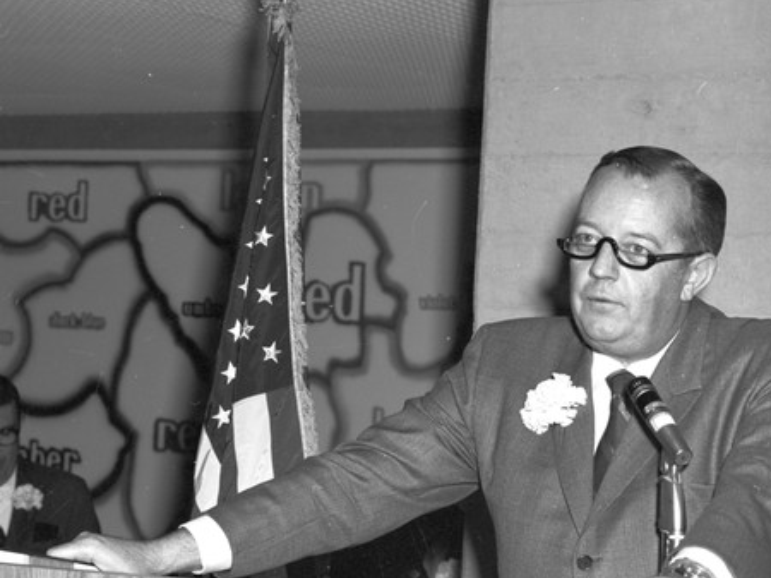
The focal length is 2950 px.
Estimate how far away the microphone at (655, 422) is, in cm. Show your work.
Opposite edges: (631, 379), (686, 468)
Actual size across the line of sight: about 10.1 cm
Size in the image = sqrt((686 - 631)^2 + (468 - 379)^2) = 105 px
Depth = focal length * actual size / size in the image = 2950 * 10.1 / 105 = 283.8 cm
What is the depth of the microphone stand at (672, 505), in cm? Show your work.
Opposite edges: (663, 456), (663, 567)
Actual size across the line of sight: about 10.7 cm
Size in the image = 567 - 456 = 111 px
Depth = focal length * actual size / size in the image = 2950 * 10.7 / 111 = 284.4 cm
